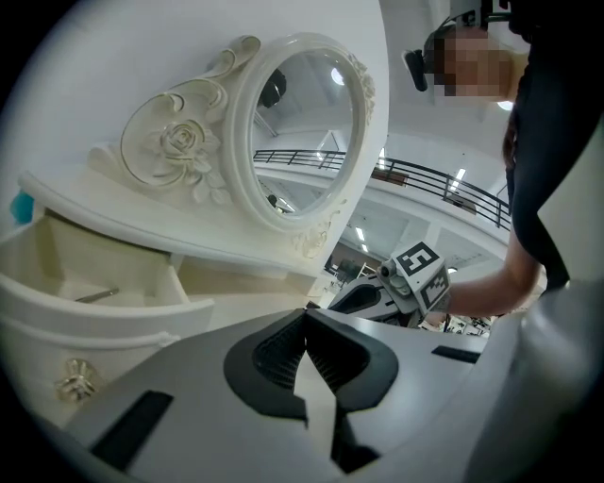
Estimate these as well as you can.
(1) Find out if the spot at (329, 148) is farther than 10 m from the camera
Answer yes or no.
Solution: No
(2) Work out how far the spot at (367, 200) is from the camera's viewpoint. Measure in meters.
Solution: 3.15 m or so.
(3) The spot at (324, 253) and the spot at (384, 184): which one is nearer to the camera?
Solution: Closer: the spot at (324, 253)
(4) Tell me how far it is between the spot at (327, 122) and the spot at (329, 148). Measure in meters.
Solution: Somewhere around 0.91 m.
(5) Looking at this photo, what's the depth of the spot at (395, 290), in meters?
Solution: I'd estimate 0.19 m.
